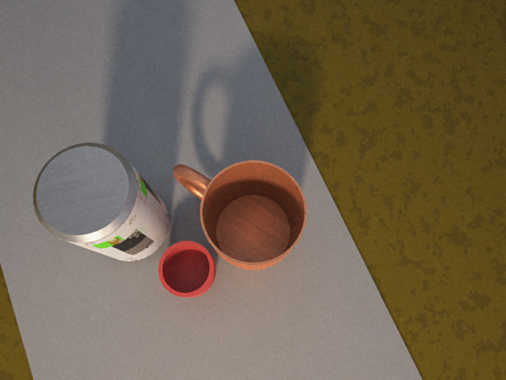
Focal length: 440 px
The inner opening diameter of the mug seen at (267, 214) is 0.07 m.
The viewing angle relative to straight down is 15 degrees.
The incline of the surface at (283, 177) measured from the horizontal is 89 degrees.
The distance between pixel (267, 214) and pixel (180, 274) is 0.09 m.
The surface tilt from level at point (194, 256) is 0 degrees.
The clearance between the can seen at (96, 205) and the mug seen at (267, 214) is 0.02 m.
